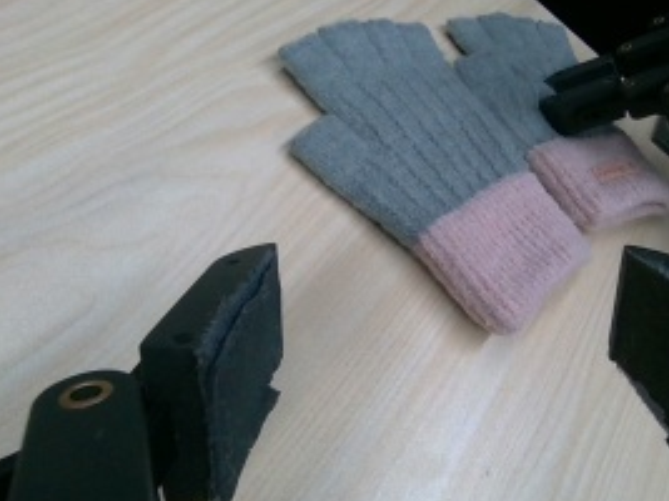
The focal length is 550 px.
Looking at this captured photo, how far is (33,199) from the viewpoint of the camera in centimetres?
18.4

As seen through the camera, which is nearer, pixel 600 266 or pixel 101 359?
pixel 101 359

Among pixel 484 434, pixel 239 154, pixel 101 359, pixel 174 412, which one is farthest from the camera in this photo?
pixel 239 154

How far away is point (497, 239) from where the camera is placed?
217 millimetres

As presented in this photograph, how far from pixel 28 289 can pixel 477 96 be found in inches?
8.30

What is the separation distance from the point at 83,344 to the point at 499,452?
14.3 centimetres

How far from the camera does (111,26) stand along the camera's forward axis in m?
0.227

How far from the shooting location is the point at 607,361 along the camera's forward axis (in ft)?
0.753

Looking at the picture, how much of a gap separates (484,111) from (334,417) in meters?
0.167

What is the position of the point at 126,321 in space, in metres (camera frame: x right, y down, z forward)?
(-0.063, 0.022, 0.175)

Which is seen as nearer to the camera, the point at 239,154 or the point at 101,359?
the point at 101,359

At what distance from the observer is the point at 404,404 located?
0.624 feet

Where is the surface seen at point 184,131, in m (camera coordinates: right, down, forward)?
(-0.056, -0.045, 0.215)

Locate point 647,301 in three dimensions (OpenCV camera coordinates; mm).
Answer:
(52, 9, 85)

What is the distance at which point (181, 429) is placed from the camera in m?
0.072

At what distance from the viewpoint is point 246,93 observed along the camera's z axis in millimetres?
234

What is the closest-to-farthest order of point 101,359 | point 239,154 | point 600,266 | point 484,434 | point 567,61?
point 101,359, point 484,434, point 239,154, point 600,266, point 567,61

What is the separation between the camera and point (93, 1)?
23.0 cm

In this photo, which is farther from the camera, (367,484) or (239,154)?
(239,154)

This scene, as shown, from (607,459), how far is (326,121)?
0.180 metres

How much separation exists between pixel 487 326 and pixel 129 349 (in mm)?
124

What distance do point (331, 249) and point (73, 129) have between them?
0.099m

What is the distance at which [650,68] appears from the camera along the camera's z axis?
0.262m
